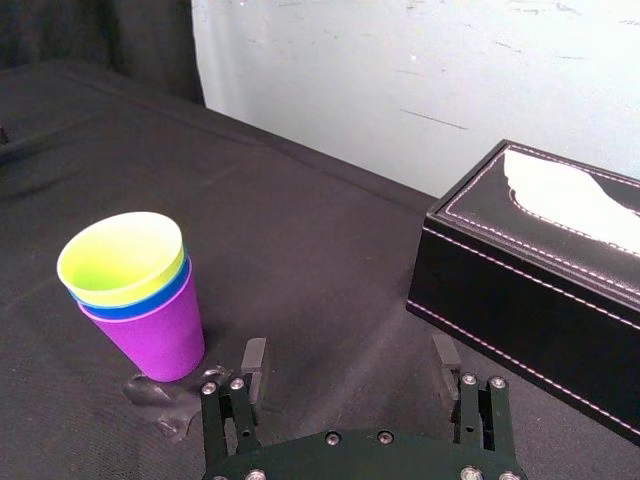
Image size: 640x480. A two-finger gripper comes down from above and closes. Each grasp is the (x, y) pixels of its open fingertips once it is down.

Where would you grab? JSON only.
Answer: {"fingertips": [[60, 320], [206, 255]]}

